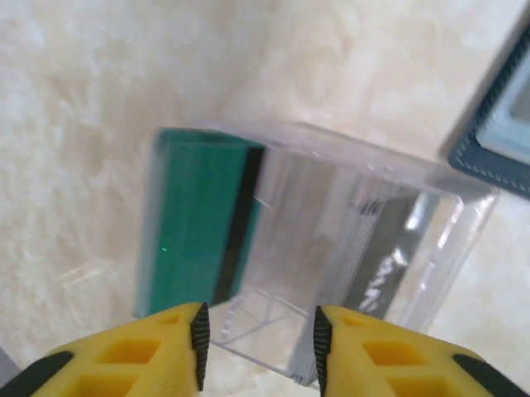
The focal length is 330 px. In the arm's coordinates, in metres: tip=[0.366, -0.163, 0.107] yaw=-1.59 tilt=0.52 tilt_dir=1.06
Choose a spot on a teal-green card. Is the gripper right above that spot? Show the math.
Teal-green card: pixel (199, 223)
Where the gripper would land: (340, 233)
Error right in the image ≈ -0.044 m
Error up in the image ≈ 0.015 m
Image right, in the arm's axes = (cos(yaw), sin(yaw)) = (cos(-1.59), sin(-1.59)) = (-0.019, -1.000)
Image up, in the arm's axes = (-sin(yaw), cos(yaw)) = (1.000, -0.019)
Move = error right × image right + error up × image up = -0.044 × (-0.019, -1.000) + 0.015 × (1.000, -0.019) = (0.016, 0.044) m
New position = tip + move = (0.366, -0.163) + (0.016, 0.044) = (0.382, -0.119) m
Distance to move = √(0.016² + 0.044²) = 0.047 m
Lined up (within 0.02 m)? 0.047 ≥ 0.02, so no
